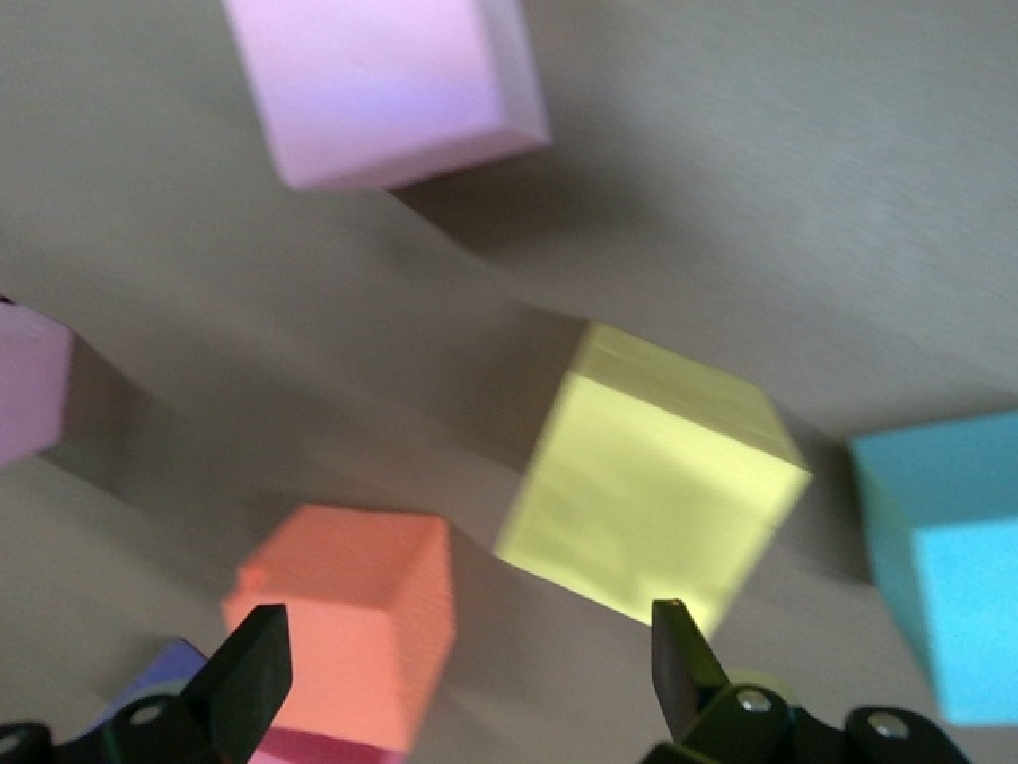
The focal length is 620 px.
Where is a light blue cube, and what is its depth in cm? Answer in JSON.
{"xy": [955, 557], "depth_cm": 14.7}
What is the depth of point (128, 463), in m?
0.277
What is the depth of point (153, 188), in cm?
23.0
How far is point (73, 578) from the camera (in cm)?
31.1
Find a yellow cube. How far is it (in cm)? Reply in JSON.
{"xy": [652, 495], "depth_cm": 15.4}
